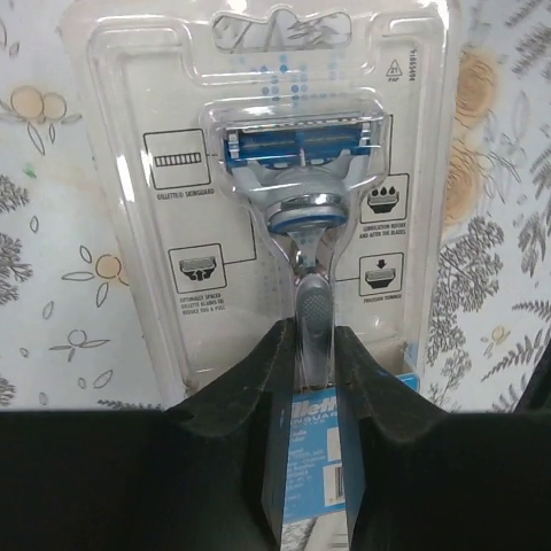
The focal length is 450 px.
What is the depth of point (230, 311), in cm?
14.4
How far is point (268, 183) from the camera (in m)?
0.122
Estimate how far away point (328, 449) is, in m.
0.160
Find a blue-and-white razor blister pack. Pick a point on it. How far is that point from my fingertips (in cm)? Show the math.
Where the fingertips would meet: pixel (314, 334), depth ≈ 14.9 cm
Blue-and-white razor blister pack: pixel (270, 138), depth ≈ 11.7 cm
Forward = object depth − fingertip depth = 11.7 − 14.9 = -3.2 cm
Right of the fingertips ≈ -1.1 cm
Down from the fingertips ≈ -5.5 cm
Distance = √(forward² + right² + down²) = √((-3.2)² + (-1.1)² + (-5.5)²) = 6.5 cm
